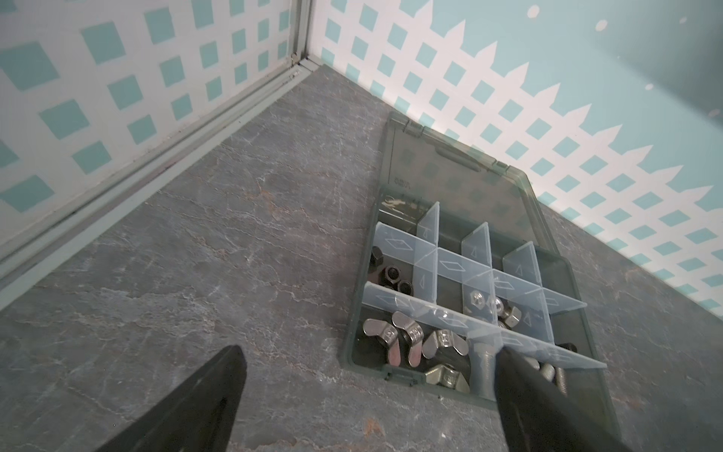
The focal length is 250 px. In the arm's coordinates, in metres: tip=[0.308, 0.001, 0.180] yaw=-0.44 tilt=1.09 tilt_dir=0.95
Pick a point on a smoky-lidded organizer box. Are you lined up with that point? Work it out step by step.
Smoky-lidded organizer box: pixel (458, 228)
Where the gripper would land if lowered vertically: (300, 386)
Gap right in the picture: about 0.190 m
Gap up in the picture: about 0.174 m
Picture right, in the arm's axes = (cos(yaw), sin(yaw)) = (cos(-0.44), sin(-0.44)) = (0.905, -0.426)
Picture up, in the arm's axes = (-sin(yaw), cos(yaw)) = (0.426, 0.905)
Move = gap right * picture right + gap up * picture up = 0.190 * (0.905, -0.426) + 0.174 * (0.426, 0.905) = (0.246, 0.077) m
New position = tip + move = (0.308, 0.001) + (0.246, 0.077) = (0.554, 0.078) m
Length of the move = sqrt(0.246^2 + 0.077^2) = 0.258 m
Lined up (within 0.02 m)? 0.258 >= 0.02, so no
